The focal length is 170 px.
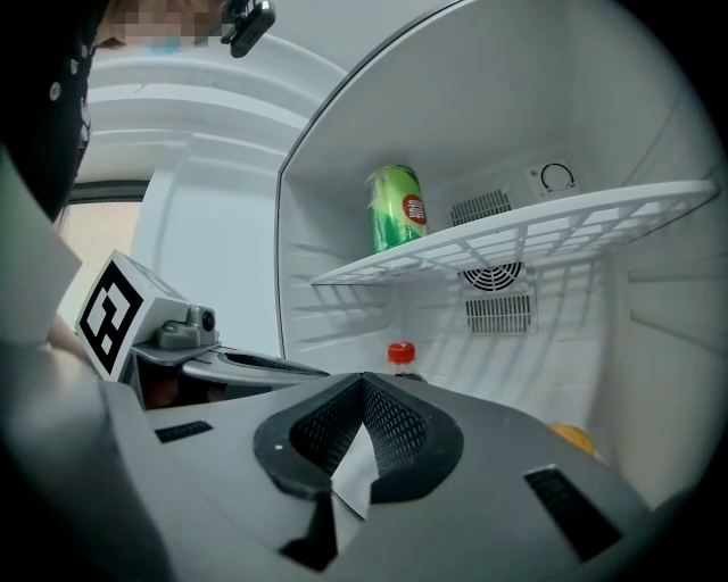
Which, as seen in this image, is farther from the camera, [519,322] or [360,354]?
[360,354]

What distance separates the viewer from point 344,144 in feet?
0.53

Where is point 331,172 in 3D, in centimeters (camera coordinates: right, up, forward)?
(-4.3, 15.9, 20.0)

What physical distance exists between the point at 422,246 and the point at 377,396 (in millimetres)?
92

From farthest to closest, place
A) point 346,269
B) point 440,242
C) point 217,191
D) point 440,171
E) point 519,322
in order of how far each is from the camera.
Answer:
1. point 217,191
2. point 440,171
3. point 519,322
4. point 346,269
5. point 440,242

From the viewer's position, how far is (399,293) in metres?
0.32

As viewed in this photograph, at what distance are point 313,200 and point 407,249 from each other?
0.612ft

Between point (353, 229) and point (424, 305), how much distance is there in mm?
174

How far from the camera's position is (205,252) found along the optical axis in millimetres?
523

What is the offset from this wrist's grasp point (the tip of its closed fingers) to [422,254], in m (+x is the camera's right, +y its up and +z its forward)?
(0.049, 0.080, 0.013)

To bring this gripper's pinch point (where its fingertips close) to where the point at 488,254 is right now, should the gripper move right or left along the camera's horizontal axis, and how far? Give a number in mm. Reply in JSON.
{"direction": "right", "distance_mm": 108}

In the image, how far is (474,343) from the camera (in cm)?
22.2

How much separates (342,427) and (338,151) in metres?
0.26

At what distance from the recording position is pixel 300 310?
0.660 ft

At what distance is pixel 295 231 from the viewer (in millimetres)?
206

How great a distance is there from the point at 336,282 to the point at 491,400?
0.29m

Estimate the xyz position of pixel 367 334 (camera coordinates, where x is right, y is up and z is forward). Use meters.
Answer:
(0.006, -0.070, 0.269)

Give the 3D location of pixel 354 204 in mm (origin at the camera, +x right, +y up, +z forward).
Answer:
(-16, 143, 263)

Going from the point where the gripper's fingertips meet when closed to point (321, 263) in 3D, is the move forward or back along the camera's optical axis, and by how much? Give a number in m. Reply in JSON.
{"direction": "forward", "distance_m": 0.120}

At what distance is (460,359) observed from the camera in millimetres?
236

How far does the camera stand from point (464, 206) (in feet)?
0.72

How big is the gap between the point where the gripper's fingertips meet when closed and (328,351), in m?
0.12

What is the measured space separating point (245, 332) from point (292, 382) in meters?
0.68

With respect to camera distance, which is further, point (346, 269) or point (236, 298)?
point (236, 298)

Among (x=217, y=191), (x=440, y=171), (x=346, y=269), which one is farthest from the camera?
(x=217, y=191)

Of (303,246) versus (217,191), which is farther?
(217,191)

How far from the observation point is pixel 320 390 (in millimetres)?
81
